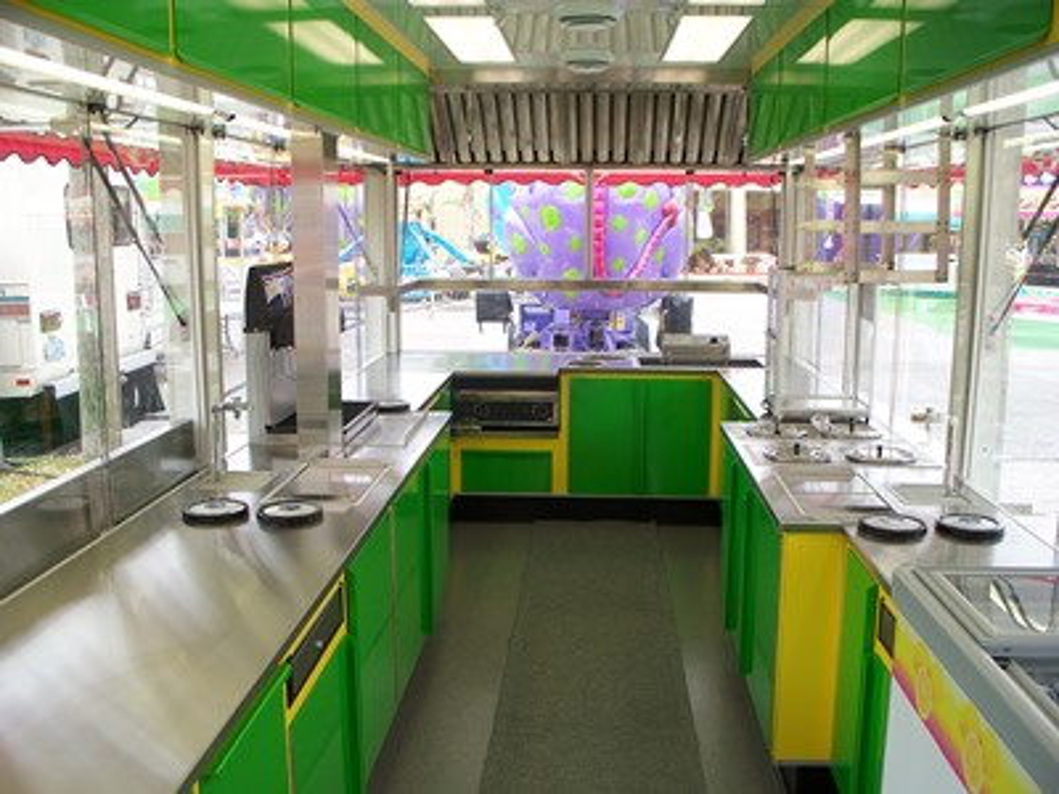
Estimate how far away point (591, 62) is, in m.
5.12
